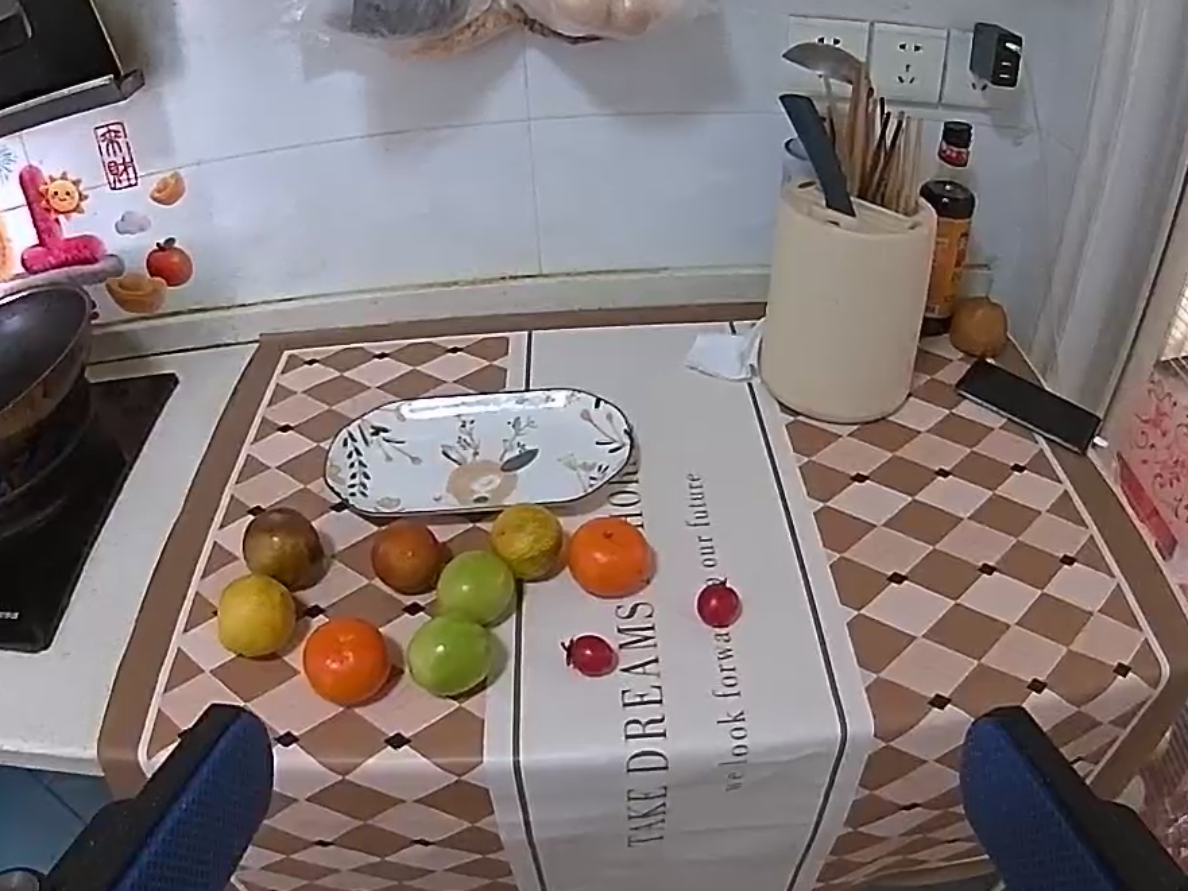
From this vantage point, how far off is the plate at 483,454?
75.5 centimeters
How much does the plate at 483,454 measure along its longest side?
28.4 centimeters
